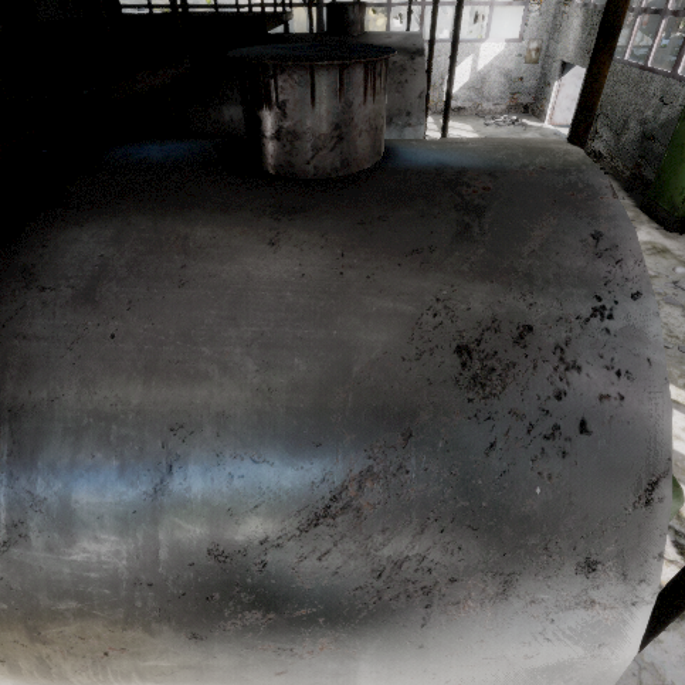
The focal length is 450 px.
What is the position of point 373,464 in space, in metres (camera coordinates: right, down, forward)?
(0.12, 0.45, 1.69)

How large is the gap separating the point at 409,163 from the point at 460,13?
6.99m

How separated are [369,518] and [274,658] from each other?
849 mm

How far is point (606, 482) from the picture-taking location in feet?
5.47

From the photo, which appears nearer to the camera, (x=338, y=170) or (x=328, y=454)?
(x=328, y=454)

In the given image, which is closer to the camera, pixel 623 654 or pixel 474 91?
pixel 623 654

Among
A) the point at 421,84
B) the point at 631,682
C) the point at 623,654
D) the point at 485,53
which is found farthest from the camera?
the point at 485,53

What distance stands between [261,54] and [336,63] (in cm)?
42

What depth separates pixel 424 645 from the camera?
1.86 meters

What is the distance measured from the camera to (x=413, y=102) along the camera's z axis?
7762 millimetres

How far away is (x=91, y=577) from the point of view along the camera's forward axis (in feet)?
5.82

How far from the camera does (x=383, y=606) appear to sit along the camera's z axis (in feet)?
5.87

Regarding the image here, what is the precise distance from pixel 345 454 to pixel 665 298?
870cm

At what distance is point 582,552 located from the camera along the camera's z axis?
1702 millimetres

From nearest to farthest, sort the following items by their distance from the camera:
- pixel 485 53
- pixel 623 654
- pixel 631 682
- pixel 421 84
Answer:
pixel 623 654
pixel 631 682
pixel 421 84
pixel 485 53

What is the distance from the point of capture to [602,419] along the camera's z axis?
65.8 inches

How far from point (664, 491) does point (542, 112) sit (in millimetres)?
20723

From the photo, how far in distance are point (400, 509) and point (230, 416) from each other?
73cm

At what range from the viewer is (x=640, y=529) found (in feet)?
5.51

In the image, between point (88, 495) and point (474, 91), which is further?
point (474, 91)

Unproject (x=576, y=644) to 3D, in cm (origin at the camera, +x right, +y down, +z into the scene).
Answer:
(95, 123, 184)

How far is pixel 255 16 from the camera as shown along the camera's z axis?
8381 mm

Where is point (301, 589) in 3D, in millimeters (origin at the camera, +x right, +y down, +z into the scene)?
(-162, 966, 1767)
